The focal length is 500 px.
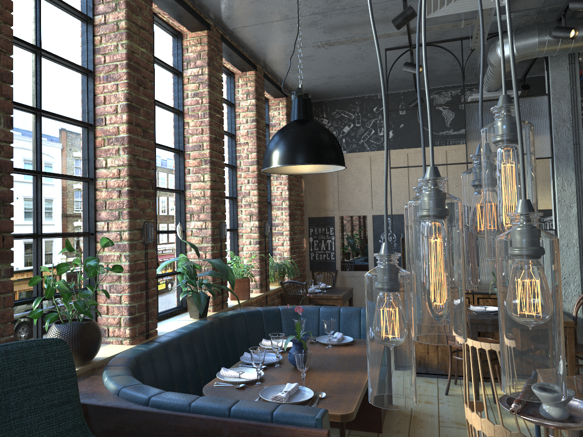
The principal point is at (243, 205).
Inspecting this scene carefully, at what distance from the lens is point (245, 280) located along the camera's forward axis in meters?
4.83

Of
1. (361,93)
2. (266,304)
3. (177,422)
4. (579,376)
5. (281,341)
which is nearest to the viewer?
(177,422)

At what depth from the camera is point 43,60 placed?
9.27ft

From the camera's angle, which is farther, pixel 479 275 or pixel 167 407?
pixel 167 407

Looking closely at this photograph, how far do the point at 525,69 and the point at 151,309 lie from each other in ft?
17.5

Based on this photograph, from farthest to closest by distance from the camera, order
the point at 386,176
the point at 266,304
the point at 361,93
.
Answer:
the point at 361,93 > the point at 266,304 > the point at 386,176

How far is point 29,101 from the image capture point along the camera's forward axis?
2717mm

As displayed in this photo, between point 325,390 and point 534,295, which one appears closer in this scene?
point 534,295

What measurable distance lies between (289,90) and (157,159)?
10.4 feet

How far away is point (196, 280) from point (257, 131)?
213 centimetres

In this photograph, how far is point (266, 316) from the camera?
4.23 meters

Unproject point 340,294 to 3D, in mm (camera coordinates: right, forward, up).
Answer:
(1104, 5741, -1018)

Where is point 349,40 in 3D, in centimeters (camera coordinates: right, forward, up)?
(95, 453, 150)

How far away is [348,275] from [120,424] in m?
5.29

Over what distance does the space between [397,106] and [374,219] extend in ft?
5.19

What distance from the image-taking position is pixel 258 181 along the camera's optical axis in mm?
5355

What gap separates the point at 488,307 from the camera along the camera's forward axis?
4.51 m

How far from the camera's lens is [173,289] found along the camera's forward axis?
4.13m

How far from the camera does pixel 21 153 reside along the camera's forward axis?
104 inches

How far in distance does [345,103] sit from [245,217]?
8.90 ft

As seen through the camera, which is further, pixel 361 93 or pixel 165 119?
pixel 361 93

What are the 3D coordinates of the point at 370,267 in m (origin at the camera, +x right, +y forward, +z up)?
(1.73, 6.86, -0.85)

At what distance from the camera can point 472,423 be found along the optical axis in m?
2.22
